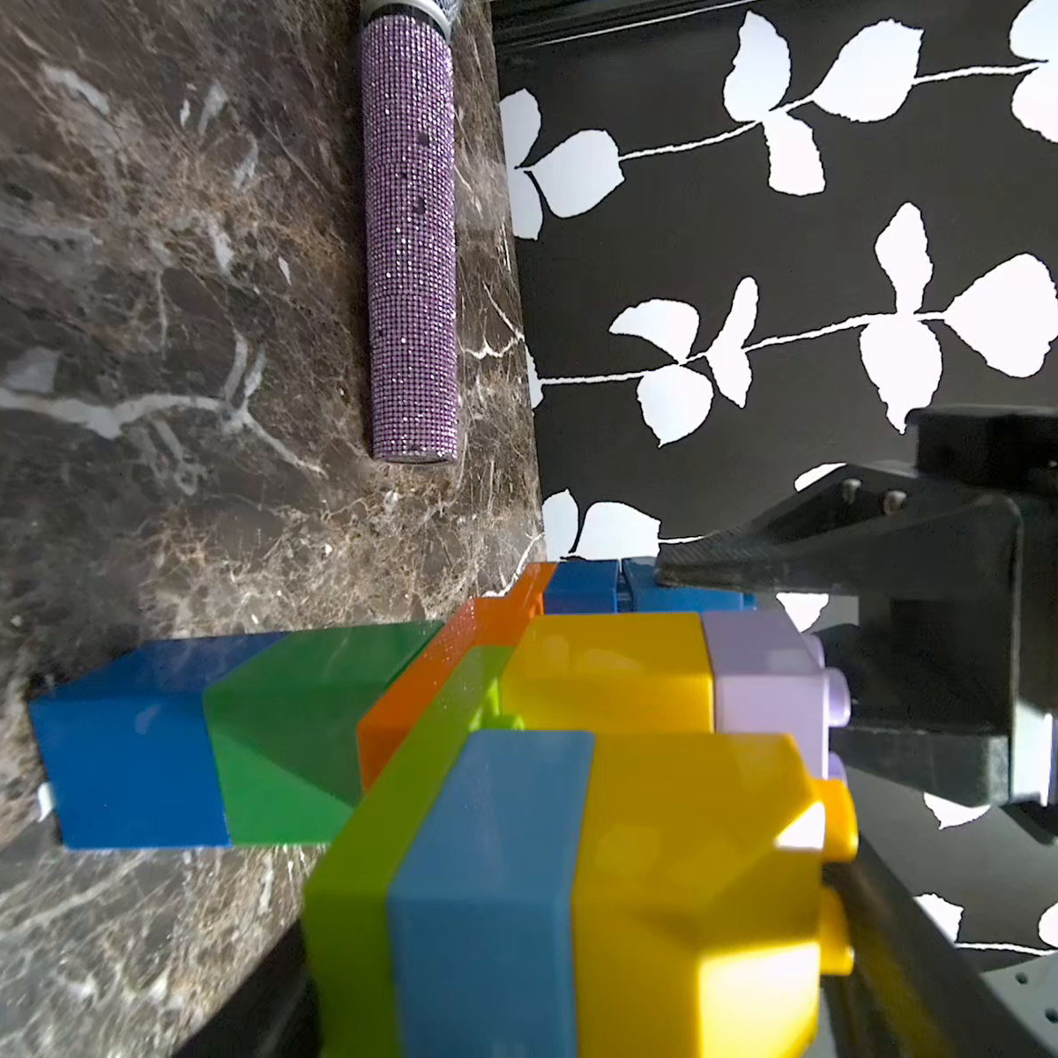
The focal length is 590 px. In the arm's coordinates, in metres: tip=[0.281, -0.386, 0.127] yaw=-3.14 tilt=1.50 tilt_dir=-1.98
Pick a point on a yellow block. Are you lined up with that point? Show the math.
Yellow block: at (612, 674)
Spot straight below the gripper: (594, 848)
Gap right in the picture ~ -0.007 m (as if seen from straight overhead; perspective puts the point's pixel right of the landing spot)
Gap up in the picture ~ 0.025 m
Picture right, in the arm's axes = (cos(yaw), sin(yaw)) = (cos(-3.14), sin(-3.14)) = (-1.000, -0.002)
Picture up, in the arm's axes = (-sin(yaw), cos(yaw)) = (0.002, -1.000)
Move = gap right * picture right + gap up * picture up = -0.007 * (-1.000, -0.002) + 0.025 * (0.002, -1.000) = (0.007, -0.025) m
Goal = tip + move = (0.281, -0.386) + (0.007, -0.025) = (0.288, -0.411) m
Length of the move = sqrt(0.007**2 + (-0.025)**2) = 0.026 m
Lined up (within 0.02 m)? 0.026 >= 0.02, so no
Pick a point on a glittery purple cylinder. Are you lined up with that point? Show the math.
Glittery purple cylinder: at (406, 104)
Spot straight below the gripper: (594, 848)
Gap right in the picture ~ -0.026 m
Gap up in the picture ~ 0.273 m
Picture right, in the arm's axes = (cos(yaw), sin(yaw)) = (cos(-3.14), sin(-3.14)) = (-1.000, -0.002)
Picture up, in the arm's axes = (-sin(yaw), cos(yaw)) = (0.002, -1.000)
Move = gap right * picture right + gap up * picture up = -0.026 * (-1.000, -0.002) + 0.273 * (0.002, -1.000) = (0.027, -0.273) m
Goal = tip + move = (0.281, -0.386) + (0.027, -0.273) = (0.308, -0.659) m
Length of the move = sqrt(0.027**2 + (-0.273)**2) = 0.274 m
Lined up (within 0.02 m)? 0.274 >= 0.02, so no
